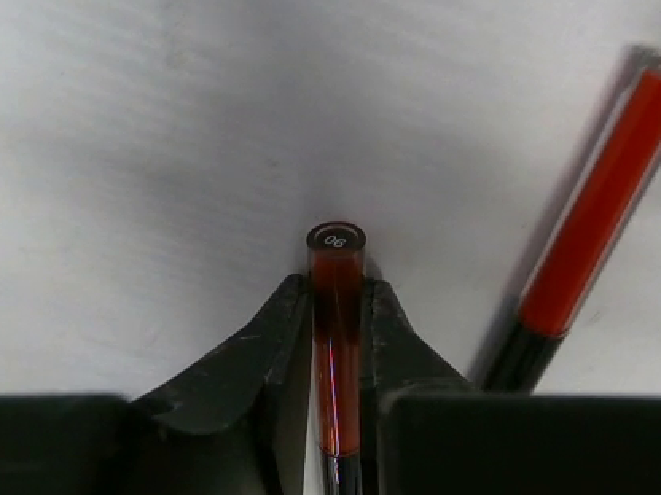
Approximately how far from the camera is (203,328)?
0.523ft

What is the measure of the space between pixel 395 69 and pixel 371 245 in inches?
1.67

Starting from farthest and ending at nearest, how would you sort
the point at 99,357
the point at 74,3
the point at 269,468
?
the point at 99,357 > the point at 74,3 > the point at 269,468

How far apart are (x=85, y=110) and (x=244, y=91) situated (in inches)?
1.27

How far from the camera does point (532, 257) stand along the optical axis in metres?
0.147

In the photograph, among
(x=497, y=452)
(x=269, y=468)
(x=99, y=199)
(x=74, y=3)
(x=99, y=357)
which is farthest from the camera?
(x=99, y=357)

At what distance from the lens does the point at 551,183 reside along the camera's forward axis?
0.136 meters

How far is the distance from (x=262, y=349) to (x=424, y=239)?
59 millimetres

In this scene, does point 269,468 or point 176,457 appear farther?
point 269,468

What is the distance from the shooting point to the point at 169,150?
0.131m

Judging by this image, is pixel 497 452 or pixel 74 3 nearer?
pixel 497 452

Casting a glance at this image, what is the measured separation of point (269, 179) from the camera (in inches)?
5.31

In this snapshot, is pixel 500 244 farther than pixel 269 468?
Yes

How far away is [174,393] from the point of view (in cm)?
8.1

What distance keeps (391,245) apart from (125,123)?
6.3cm

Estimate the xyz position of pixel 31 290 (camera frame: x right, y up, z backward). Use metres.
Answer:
(-0.071, -0.010, -0.152)

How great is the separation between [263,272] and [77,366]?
5.9 centimetres

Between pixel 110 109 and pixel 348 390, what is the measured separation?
0.083m

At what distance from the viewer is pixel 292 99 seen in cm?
12.4

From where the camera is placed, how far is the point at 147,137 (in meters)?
0.129

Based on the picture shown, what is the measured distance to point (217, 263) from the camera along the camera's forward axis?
0.484 feet

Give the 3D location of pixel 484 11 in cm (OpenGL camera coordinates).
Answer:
(2.9, 4.4, -11.4)

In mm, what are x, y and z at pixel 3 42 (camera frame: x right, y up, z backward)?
(-61, 39, -118)
